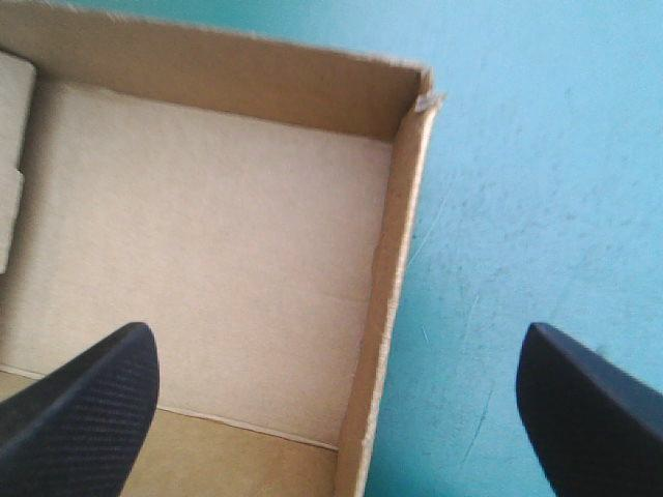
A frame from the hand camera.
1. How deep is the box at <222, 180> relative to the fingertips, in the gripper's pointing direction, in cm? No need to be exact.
20 centimeters.
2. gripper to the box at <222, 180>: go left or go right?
That's left.
